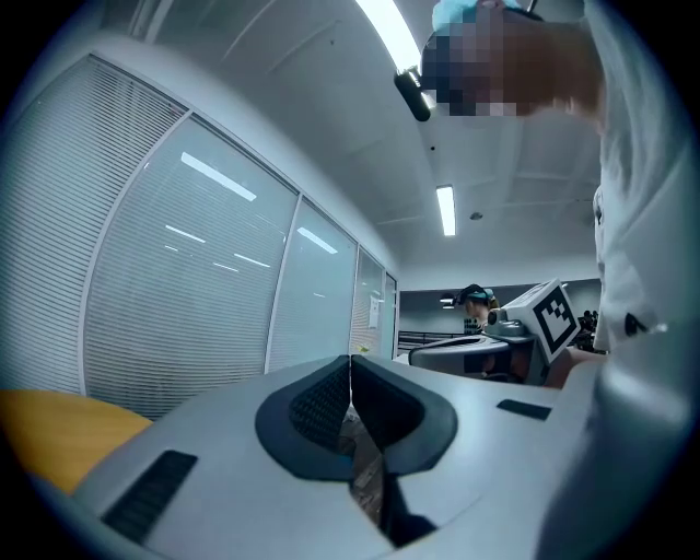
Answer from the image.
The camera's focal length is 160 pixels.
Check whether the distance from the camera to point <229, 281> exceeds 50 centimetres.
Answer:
yep
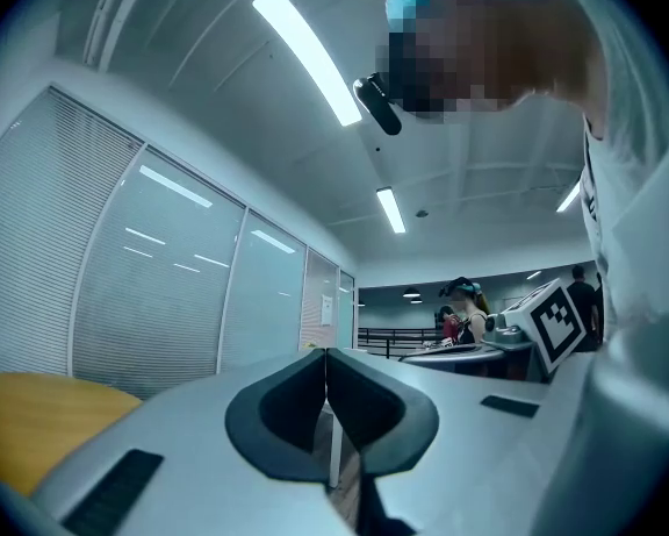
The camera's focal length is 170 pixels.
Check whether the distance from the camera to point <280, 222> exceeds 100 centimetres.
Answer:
yep
